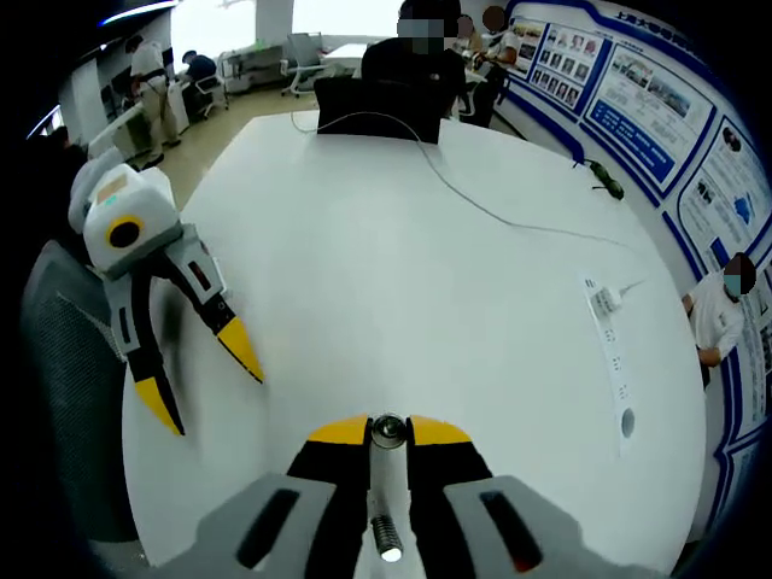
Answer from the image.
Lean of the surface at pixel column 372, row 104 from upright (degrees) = 12
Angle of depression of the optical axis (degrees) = 58
